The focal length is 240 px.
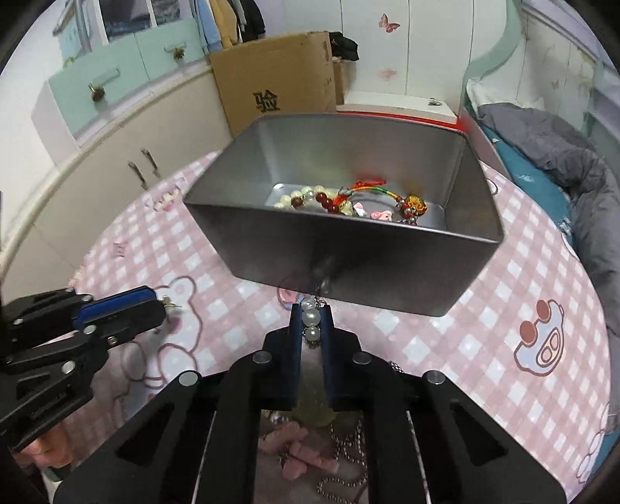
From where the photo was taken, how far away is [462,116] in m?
1.092

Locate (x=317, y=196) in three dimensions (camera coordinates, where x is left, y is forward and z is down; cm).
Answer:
(-0.6, 16.4, -3.9)

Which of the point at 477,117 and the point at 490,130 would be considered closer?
the point at 490,130

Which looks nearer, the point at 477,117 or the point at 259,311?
the point at 259,311

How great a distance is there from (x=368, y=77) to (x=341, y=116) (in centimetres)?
149.6

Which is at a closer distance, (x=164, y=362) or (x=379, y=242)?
(x=379, y=242)

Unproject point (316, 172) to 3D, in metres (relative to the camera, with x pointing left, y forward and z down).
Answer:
(-0.005, 0.177, -0.062)

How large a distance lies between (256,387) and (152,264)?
6.32 inches

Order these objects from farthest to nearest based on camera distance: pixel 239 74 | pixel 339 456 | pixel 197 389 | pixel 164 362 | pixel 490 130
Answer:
pixel 490 130
pixel 239 74
pixel 164 362
pixel 339 456
pixel 197 389

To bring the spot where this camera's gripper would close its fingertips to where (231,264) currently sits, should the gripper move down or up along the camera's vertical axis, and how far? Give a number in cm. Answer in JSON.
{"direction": "up", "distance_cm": 2.9}

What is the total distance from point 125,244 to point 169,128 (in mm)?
708

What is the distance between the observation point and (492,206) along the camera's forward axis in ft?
0.256

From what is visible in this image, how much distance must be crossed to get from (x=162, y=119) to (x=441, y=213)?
873 mm

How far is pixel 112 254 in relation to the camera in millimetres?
187

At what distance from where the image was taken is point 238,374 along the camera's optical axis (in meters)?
0.068

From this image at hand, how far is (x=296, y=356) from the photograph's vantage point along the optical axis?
0.268 ft

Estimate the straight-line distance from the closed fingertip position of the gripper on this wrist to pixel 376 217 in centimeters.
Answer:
8.1

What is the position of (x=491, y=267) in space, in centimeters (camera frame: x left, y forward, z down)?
(-12.6, 13.0, 1.1)

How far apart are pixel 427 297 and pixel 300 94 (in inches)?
36.70

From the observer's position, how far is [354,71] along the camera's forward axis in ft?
3.833

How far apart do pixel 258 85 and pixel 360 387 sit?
40.12 inches

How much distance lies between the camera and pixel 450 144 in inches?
4.77

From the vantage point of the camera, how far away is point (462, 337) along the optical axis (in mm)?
109

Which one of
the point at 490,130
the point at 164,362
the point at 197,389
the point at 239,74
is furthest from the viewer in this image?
the point at 490,130

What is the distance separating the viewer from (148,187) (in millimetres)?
642

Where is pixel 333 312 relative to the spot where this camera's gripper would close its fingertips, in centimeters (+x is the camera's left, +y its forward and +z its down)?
(-1.2, 0.2, -0.3)

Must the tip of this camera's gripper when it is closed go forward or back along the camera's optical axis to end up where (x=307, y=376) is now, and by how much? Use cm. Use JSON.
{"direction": "back", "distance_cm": 2.0}
